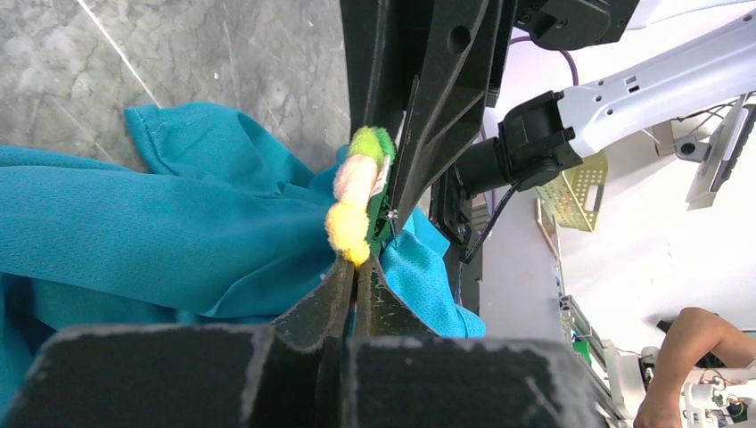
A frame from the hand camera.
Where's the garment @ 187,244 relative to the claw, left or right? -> left
